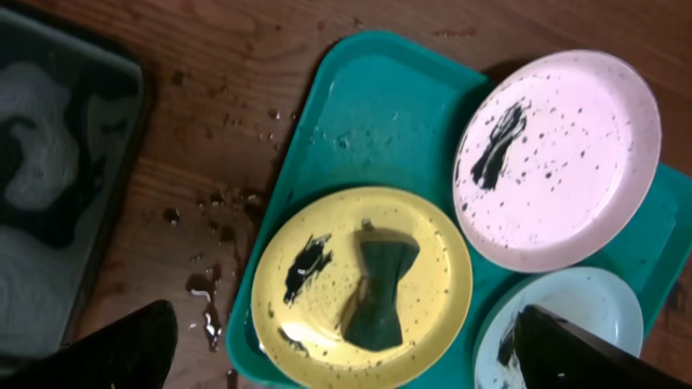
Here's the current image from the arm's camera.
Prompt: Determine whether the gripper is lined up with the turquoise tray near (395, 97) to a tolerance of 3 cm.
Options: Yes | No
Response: No

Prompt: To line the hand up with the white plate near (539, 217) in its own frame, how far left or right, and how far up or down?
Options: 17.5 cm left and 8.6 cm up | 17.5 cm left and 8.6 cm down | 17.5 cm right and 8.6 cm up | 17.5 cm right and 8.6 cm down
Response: 17.5 cm right and 8.6 cm down

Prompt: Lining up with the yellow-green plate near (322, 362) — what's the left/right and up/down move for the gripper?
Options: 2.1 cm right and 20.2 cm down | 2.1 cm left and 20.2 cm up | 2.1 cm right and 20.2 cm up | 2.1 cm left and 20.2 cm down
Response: 2.1 cm left and 20.2 cm down

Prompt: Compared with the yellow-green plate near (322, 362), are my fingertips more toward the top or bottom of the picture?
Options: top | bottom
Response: top

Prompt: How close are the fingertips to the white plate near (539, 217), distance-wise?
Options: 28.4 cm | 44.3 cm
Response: 28.4 cm

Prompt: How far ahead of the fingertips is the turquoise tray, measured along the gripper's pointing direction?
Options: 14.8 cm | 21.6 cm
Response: 21.6 cm

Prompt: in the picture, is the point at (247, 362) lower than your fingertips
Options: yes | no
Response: yes

